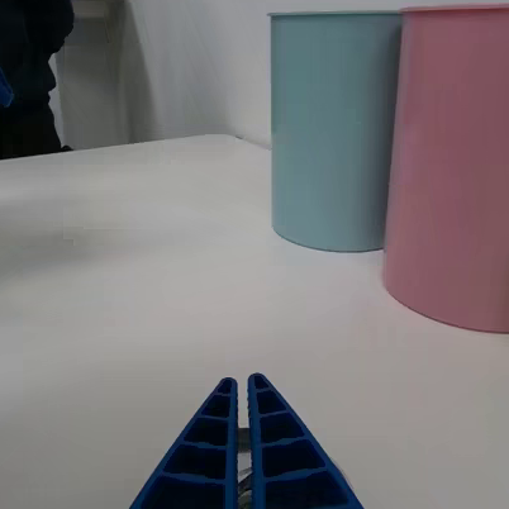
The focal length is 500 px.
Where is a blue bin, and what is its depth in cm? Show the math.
Position in the image: (328, 132)
Endpoints: (336, 13), (336, 251)
Span in the image = 251 - 13 = 238 px
True span ≈ 21.6 cm
Depth = focal length * true span / span in the image = 500 * 21.6 / 238 = 45.4 cm
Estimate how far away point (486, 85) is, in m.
0.31
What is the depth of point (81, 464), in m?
0.26
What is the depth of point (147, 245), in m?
0.52
